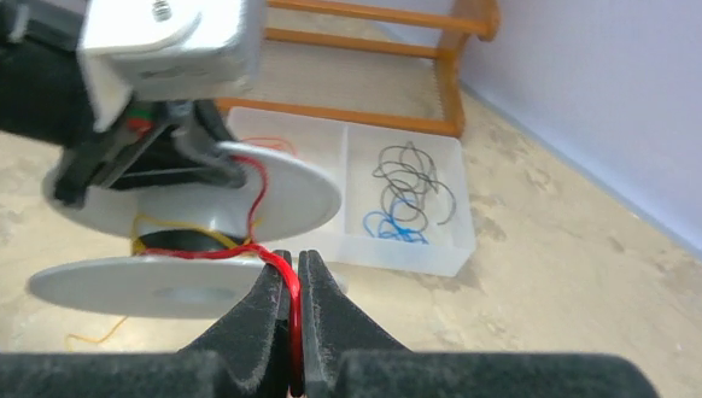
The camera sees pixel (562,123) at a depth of 0.783 meters.
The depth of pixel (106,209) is 0.294 meters.
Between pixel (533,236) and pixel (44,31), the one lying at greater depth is pixel (533,236).
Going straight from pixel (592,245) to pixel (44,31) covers 0.666 meters.
